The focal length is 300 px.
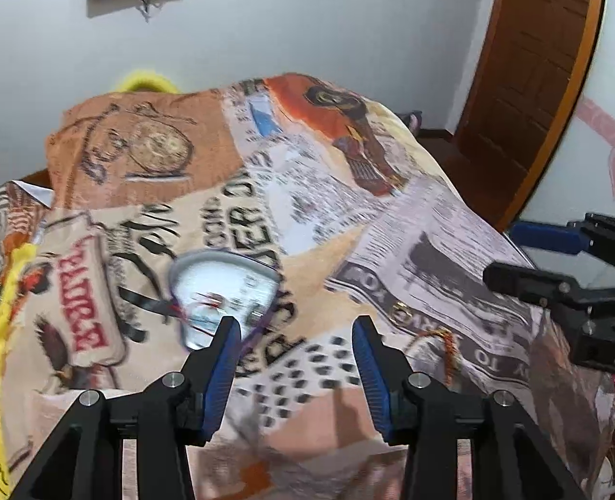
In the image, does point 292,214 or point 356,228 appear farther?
point 292,214

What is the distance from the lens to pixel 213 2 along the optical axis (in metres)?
0.869

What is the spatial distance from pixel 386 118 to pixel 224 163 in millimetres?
406

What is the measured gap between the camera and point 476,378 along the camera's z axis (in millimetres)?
190

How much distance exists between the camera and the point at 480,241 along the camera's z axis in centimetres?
35.0

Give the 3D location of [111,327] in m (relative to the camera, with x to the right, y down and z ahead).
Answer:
(-0.179, 0.071, 0.220)

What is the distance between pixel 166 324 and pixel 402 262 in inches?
9.23

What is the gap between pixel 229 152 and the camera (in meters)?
0.544

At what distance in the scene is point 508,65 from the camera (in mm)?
1299

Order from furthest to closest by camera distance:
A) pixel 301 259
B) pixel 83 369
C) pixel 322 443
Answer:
pixel 301 259 → pixel 83 369 → pixel 322 443

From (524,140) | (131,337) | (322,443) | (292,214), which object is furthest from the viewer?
(524,140)

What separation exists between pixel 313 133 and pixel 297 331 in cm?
46.9

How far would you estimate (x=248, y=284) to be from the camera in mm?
255

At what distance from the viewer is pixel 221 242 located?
300mm

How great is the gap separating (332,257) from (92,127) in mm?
481

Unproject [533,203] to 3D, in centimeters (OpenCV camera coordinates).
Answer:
(100.2, -20.4, 101.1)

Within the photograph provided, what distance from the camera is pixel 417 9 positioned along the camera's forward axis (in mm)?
1189

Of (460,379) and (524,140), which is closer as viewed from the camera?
(460,379)

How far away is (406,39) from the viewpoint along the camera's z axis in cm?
133.5

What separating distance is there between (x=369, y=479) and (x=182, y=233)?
0.283m

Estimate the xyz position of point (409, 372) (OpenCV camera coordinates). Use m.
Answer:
(0.032, 0.038, 0.083)

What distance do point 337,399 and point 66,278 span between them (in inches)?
11.02

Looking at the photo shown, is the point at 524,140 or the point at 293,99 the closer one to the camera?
the point at 293,99
